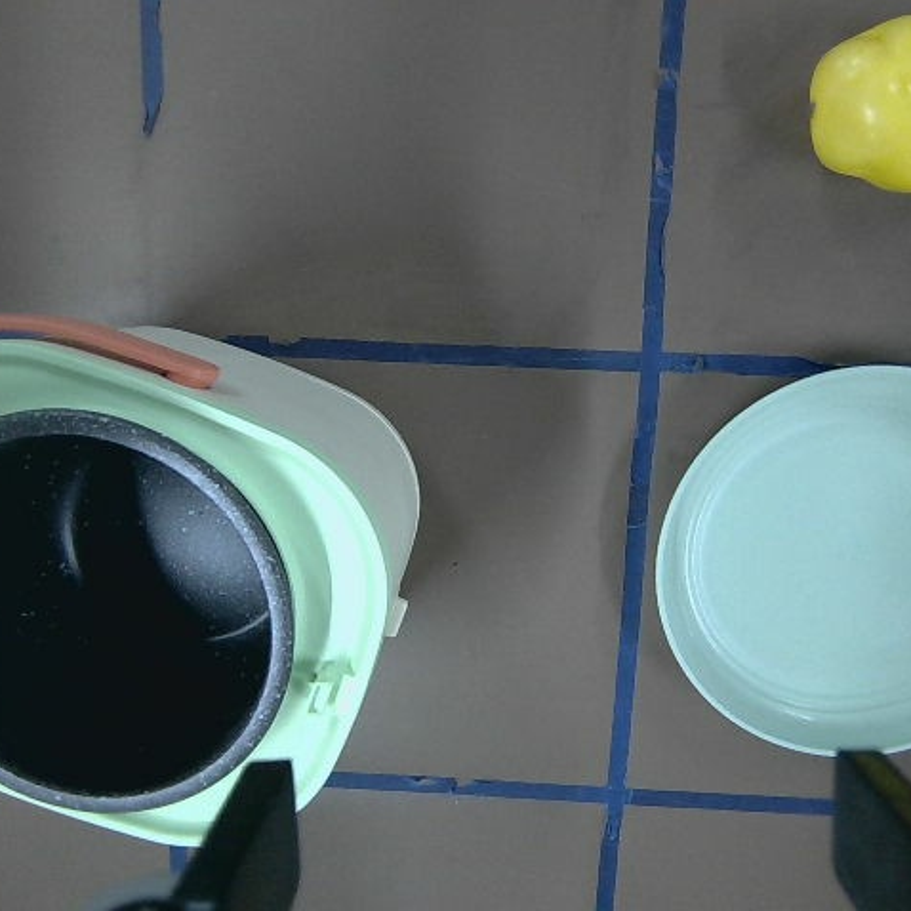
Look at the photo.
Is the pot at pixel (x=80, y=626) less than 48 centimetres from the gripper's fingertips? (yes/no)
Yes
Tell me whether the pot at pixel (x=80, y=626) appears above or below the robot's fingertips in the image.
Above
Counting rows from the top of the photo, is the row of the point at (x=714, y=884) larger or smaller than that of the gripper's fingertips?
Larger
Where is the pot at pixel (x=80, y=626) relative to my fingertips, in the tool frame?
Left: 18.6 centimetres, then down: 3.8 centimetres, then forward: 20.9 centimetres
